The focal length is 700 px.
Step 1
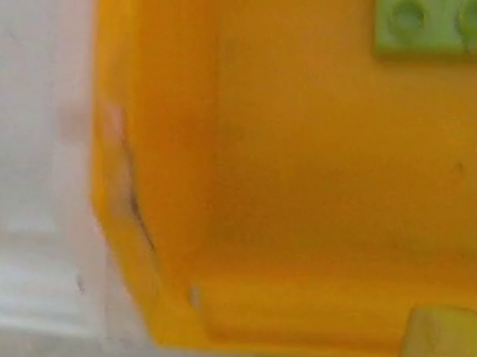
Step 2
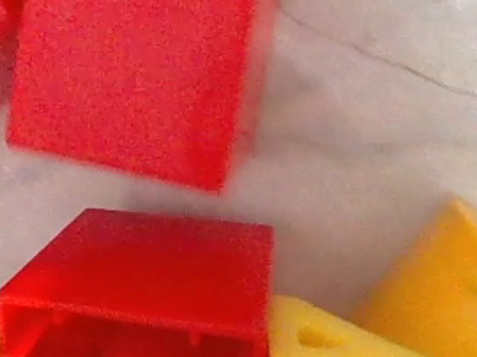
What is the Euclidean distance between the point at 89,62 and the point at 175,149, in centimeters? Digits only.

1.6

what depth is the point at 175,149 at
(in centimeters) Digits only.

9.1

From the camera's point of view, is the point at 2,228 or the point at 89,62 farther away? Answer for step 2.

point at 2,228

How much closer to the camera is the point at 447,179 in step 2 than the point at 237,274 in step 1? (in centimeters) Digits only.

5.5

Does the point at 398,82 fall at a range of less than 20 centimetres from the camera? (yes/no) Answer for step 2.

yes

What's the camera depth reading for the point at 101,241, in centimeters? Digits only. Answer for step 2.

10.1

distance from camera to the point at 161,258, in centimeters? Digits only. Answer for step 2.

9.8

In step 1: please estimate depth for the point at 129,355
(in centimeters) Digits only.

22.4

